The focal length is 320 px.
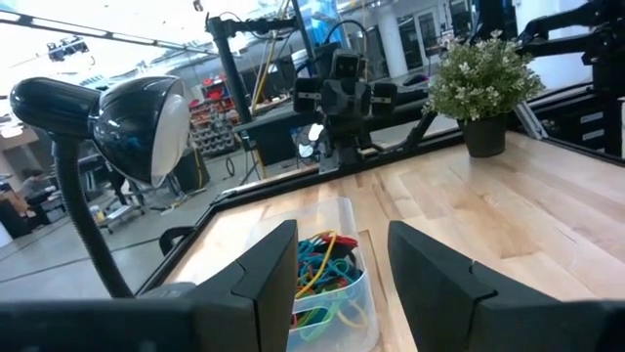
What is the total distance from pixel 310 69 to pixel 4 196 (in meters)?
4.370

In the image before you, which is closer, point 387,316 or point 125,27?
point 387,316

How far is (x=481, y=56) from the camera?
0.471 meters

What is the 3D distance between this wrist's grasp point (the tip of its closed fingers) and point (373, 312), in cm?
18.8

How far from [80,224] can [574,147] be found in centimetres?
62.6

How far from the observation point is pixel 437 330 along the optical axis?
0.072 m

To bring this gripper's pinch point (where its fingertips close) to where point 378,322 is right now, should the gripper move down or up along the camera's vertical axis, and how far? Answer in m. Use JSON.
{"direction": "down", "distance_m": 0.102}

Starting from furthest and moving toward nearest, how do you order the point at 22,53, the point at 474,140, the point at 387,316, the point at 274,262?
the point at 22,53
the point at 474,140
the point at 387,316
the point at 274,262

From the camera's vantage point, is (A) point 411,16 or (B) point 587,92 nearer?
(B) point 587,92

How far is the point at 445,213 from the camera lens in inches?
14.44

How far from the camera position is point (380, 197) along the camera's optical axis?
44.5cm

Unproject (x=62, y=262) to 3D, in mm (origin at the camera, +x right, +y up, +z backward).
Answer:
(-2180, -719, -2692)

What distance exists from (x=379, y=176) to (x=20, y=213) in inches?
176.19

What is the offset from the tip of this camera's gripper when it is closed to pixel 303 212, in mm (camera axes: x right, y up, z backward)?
(-28, -31, -362)

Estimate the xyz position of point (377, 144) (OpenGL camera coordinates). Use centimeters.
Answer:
(12.5, 7.0, -63.6)

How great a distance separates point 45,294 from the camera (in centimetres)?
228.3

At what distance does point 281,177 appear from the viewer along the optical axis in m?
0.618

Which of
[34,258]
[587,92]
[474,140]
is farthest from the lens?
[34,258]

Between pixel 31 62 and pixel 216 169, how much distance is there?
2.476 meters

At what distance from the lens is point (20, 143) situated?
141.13 inches

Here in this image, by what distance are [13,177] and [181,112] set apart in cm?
460.8

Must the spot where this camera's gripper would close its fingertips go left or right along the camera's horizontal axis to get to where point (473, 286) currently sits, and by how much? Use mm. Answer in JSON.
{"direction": "right", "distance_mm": 21}

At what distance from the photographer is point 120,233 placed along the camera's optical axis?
2892mm

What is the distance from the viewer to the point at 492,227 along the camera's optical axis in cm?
32.3

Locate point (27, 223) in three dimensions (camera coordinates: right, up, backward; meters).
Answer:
(-3.219, -0.497, -3.505)

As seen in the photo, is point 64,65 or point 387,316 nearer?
point 387,316

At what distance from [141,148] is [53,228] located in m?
4.356
